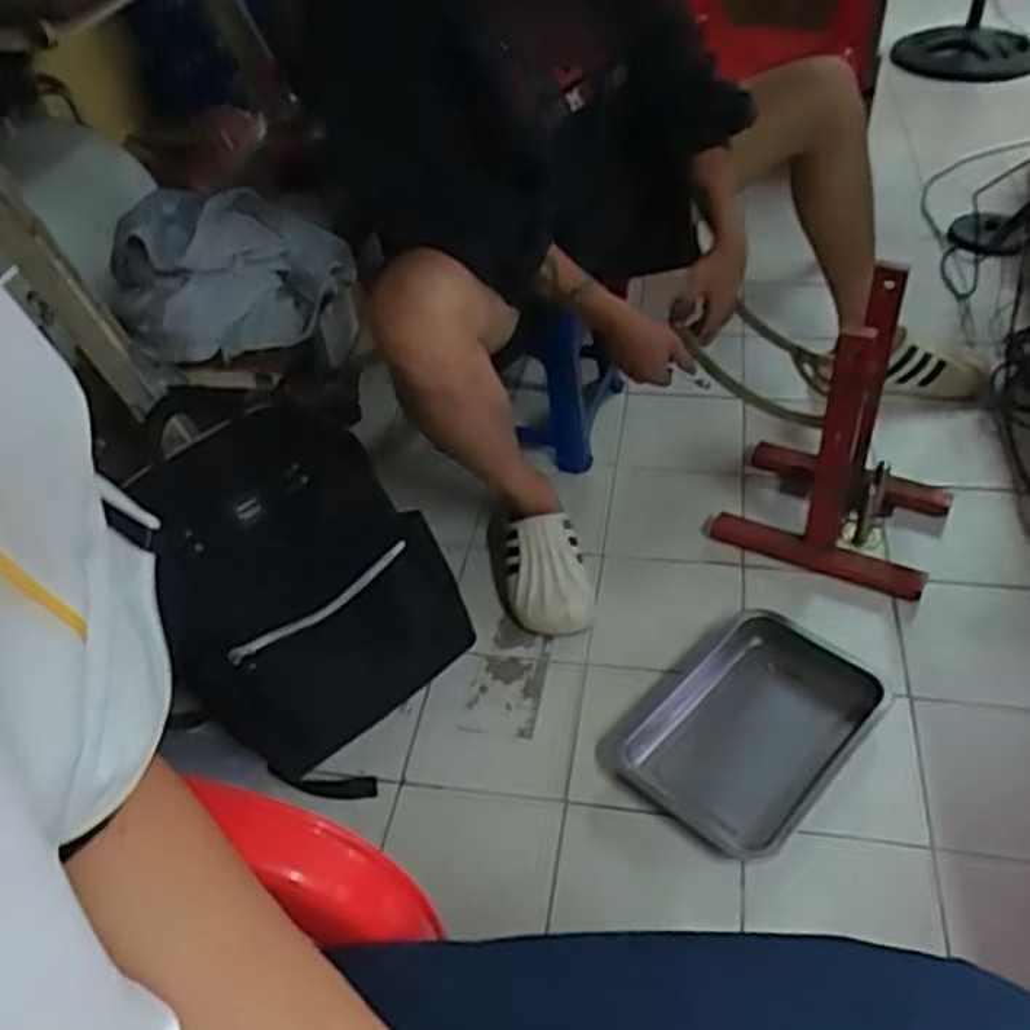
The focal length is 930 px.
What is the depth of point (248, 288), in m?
0.988
